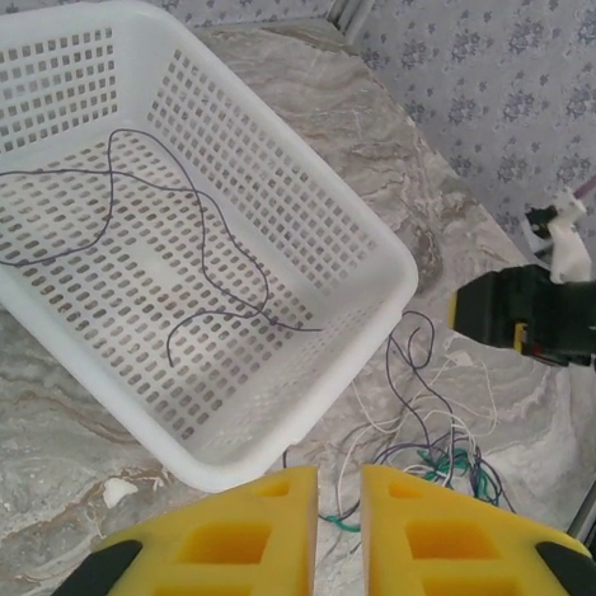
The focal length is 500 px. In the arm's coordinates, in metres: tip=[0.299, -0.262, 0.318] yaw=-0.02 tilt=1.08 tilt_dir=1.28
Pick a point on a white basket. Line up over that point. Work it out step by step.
White basket: pixel (356, 224)
Spot straight below the gripper: (136, 586)
Error right in the picture ≈ 0.115 m
Error up in the picture ≈ 0.272 m
Picture right, in the arm's axes = (cos(yaw), sin(yaw)) = (cos(-0.02), sin(-0.02)) = (1.000, -0.020)
Picture up, in the arm's axes = (-sin(yaw), cos(yaw)) = (0.020, 1.000)
Move = error right * picture right + error up * picture up = 0.115 * (1.000, -0.020) + 0.272 * (0.020, 1.000) = (0.120, 0.270) m
Target = tip + move = (0.299, -0.262) + (0.120, 0.270) = (0.419, 0.008) m
Length of the move = sqrt(0.120^2 + 0.270^2) = 0.295 m
Already lined up (within 0.02 m)? 0.295 >= 0.02, so no
